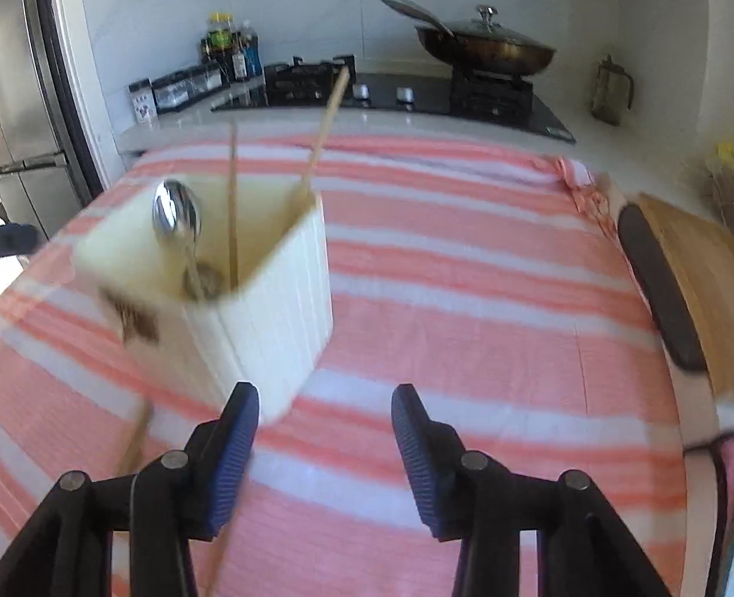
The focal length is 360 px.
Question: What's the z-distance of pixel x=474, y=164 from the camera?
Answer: approximately 19.8 inches

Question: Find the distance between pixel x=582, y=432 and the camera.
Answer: approximately 9.1 inches

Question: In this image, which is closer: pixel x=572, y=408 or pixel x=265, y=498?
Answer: pixel x=265, y=498

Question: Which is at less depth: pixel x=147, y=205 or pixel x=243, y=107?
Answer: pixel x=147, y=205

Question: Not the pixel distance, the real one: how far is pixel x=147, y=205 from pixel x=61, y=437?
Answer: approximately 8.7 inches

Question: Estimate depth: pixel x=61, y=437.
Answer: approximately 8.2 inches

